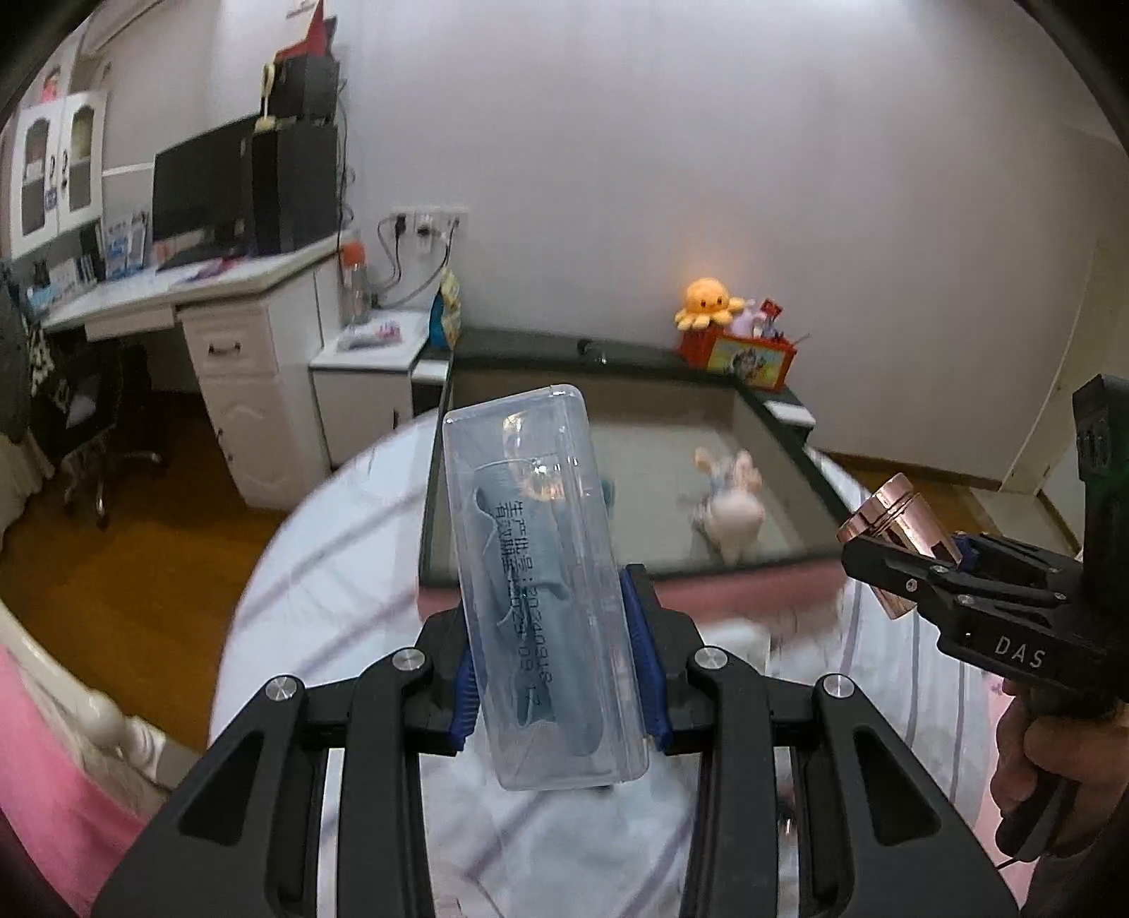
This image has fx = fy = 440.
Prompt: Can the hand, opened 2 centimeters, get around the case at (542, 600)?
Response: no

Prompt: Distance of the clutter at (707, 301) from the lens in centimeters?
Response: 115.0 centimeters

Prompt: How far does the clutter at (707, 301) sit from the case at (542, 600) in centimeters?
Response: 125.5 centimeters

